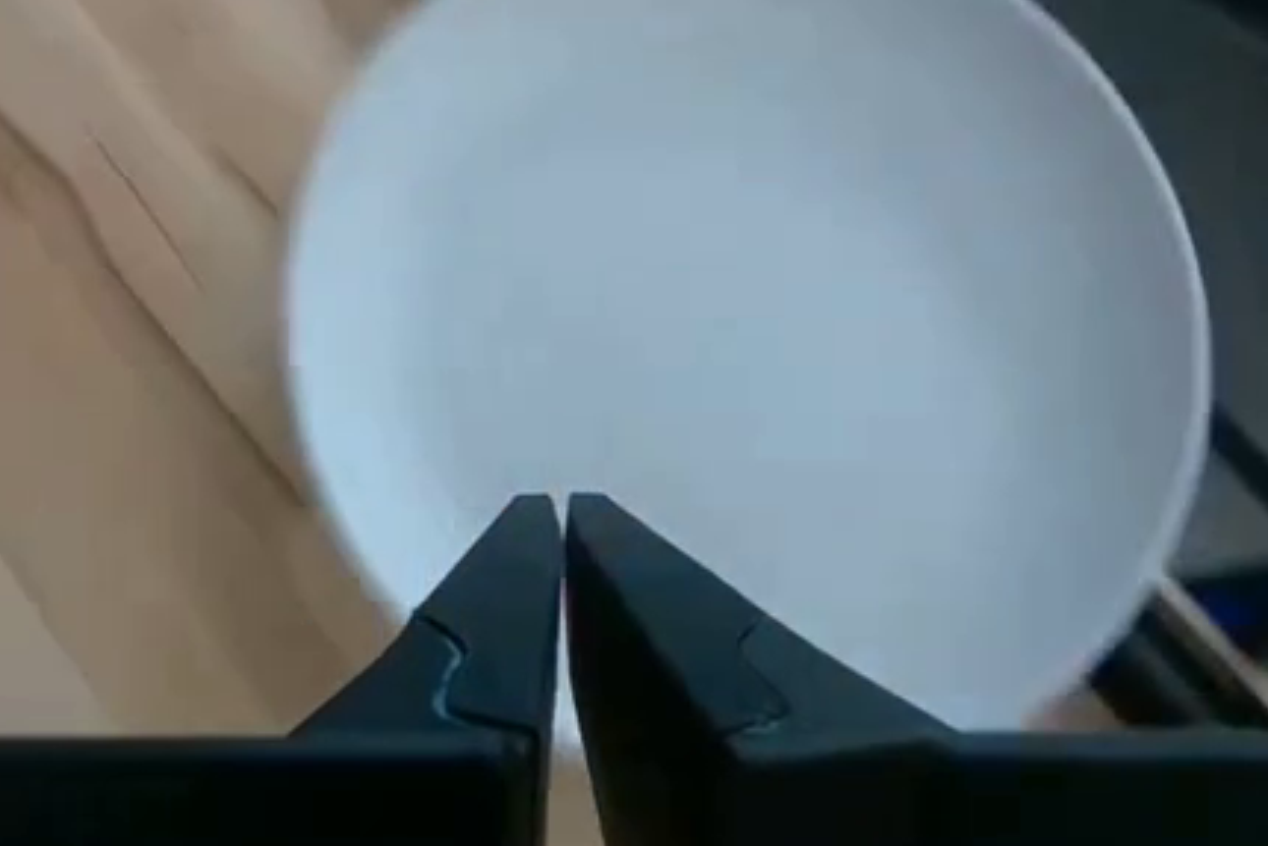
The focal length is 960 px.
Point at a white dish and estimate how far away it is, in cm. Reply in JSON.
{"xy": [797, 231], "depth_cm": 23.5}
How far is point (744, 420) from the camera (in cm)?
23.5
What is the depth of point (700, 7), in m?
0.220
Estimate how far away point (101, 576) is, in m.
0.198
